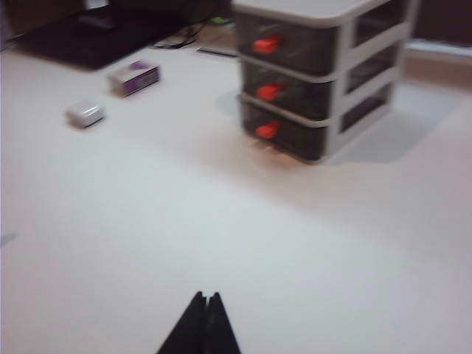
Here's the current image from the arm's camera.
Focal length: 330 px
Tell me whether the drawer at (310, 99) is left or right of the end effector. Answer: Going by the photo, right.
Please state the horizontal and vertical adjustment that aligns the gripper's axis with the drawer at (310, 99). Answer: Go 0.074 m to the right and 0.029 m down.
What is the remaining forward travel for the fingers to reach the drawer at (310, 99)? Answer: The drawer at (310, 99) is 0.268 m ahead.
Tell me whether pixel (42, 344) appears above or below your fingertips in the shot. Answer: Pixel (42, 344) appears below the fingertips in the shot.
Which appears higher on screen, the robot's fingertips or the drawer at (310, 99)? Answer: The drawer at (310, 99) is higher in the frame.
